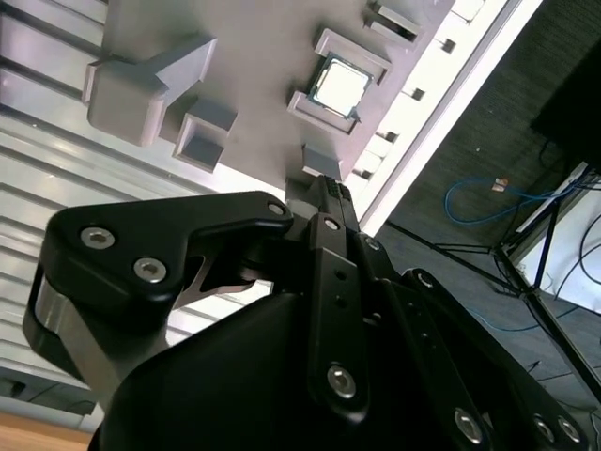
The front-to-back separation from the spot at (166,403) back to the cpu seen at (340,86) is 220 mm.
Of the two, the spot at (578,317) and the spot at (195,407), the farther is the spot at (578,317).
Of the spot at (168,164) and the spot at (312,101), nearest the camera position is the spot at (312,101).
